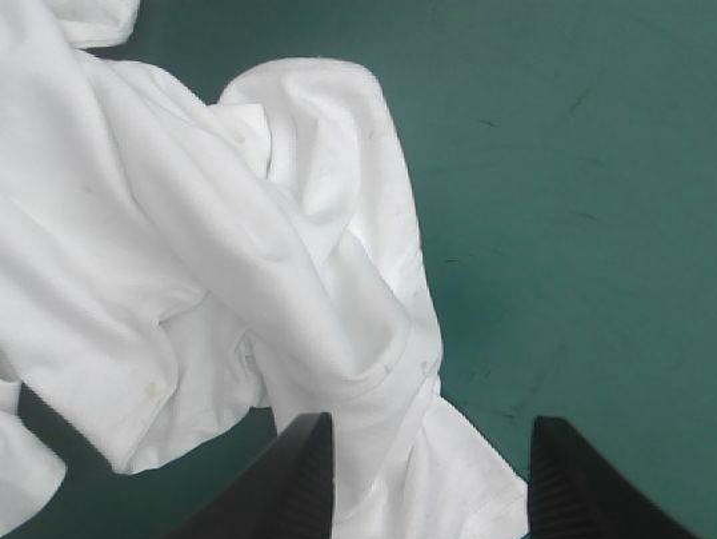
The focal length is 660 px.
Q: how far the T-shirt at (415, 522) from gripper fingers
Answer in cm.
A: about 14 centimeters
